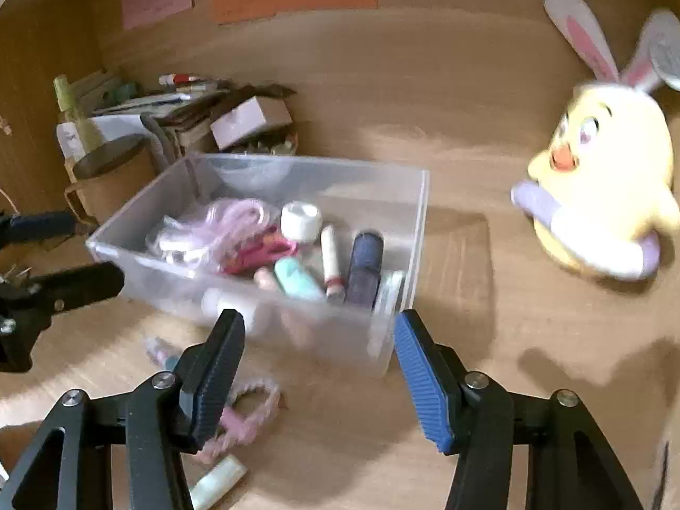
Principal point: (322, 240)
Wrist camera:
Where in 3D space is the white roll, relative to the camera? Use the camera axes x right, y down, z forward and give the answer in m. [-0.015, -0.015, 0.296]
